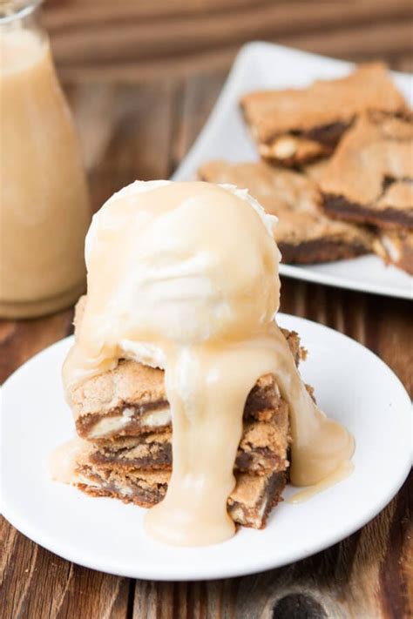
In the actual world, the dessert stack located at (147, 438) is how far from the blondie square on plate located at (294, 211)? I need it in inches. 7.9 inches
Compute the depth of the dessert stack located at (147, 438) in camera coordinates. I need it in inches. 19.3 inches
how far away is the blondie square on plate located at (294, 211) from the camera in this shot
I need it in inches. 26.2 inches
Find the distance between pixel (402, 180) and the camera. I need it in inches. 26.2 inches
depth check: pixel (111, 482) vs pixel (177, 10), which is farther pixel (177, 10)
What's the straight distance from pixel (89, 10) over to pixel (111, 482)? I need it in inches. 17.2 inches
